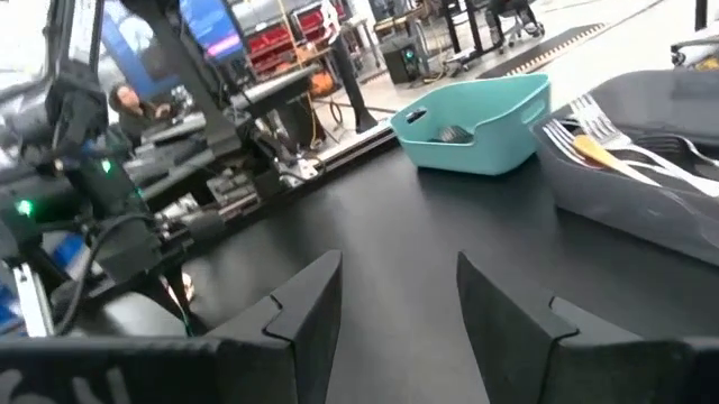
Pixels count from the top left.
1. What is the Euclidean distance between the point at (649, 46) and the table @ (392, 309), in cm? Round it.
367 cm
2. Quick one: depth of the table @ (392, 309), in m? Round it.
0.33 m
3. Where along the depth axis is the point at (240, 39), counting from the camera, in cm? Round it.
103 cm
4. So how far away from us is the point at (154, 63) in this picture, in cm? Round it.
132 cm
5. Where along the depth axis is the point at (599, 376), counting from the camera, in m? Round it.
0.05 m
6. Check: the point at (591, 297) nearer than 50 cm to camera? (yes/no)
Yes
